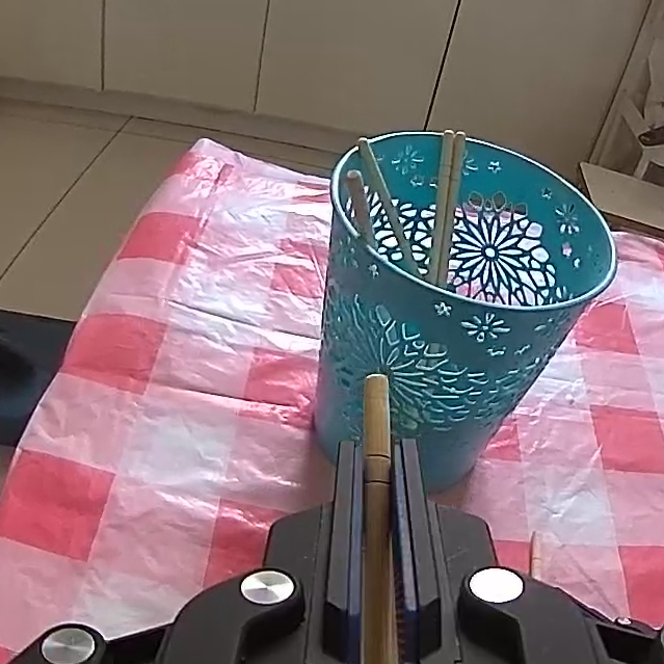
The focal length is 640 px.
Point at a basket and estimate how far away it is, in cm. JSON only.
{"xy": [459, 351], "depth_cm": 25.9}
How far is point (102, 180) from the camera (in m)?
1.244
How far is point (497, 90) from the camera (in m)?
1.257
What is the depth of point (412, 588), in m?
0.084
